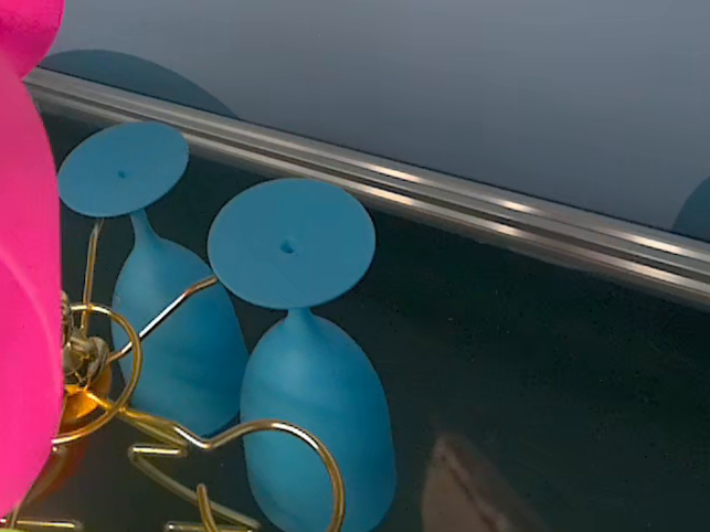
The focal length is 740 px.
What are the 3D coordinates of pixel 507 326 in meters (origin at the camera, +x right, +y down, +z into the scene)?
(0.116, 0.038, 0.718)

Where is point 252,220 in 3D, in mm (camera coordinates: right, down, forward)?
(-49, -20, 366)

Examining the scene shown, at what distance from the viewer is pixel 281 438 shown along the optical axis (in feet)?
1.327

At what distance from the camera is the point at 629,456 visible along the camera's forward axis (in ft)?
2.117

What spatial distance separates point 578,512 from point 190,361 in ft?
0.981

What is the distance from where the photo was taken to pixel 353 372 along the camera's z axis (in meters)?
0.410

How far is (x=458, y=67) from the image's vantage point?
0.664m

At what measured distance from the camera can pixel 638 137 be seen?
65.1 cm

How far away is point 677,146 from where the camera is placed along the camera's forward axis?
644 millimetres

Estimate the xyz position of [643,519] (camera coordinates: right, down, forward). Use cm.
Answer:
(17.2, 14.2, 61.9)

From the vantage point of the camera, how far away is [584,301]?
2.405 ft

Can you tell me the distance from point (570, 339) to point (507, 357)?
5.3cm

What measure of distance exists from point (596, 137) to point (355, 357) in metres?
0.342

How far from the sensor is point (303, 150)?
0.755m

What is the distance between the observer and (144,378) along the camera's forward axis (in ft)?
1.509
